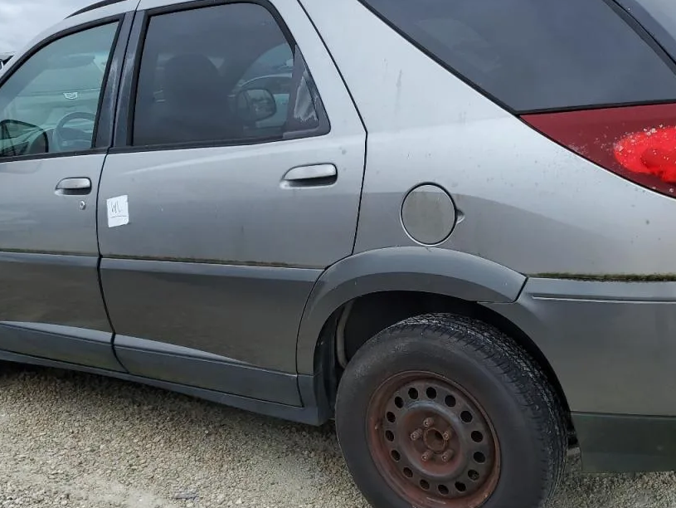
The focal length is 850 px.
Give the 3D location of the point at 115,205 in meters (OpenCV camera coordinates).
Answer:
(-0.82, -0.18, 3.11)

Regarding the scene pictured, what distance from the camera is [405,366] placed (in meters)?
2.48

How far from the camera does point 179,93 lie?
10.0 ft

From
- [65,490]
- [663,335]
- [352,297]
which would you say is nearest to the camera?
[663,335]

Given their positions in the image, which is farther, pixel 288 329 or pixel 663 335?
pixel 288 329

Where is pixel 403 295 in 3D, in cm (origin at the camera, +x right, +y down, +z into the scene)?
(20, 13, 264)

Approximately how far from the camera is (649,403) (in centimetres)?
221

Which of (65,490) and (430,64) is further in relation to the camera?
(65,490)

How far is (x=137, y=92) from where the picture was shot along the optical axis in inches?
125

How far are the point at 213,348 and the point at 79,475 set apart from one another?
2.60 ft

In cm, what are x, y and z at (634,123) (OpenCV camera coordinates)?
(74, -33, 213)

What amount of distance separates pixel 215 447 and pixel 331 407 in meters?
0.76

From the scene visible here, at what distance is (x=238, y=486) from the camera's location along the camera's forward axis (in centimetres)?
309

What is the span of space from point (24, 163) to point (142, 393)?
3.99ft

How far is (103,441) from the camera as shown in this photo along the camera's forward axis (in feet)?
11.6

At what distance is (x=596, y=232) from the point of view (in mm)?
2147

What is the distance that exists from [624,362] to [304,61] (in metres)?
1.33

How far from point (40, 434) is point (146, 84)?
5.18 feet

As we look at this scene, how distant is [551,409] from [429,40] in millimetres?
1112

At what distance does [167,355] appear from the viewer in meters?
3.13

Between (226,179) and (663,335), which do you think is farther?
(226,179)

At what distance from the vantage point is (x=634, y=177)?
212 centimetres

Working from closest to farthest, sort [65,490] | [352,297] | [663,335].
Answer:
[663,335]
[352,297]
[65,490]
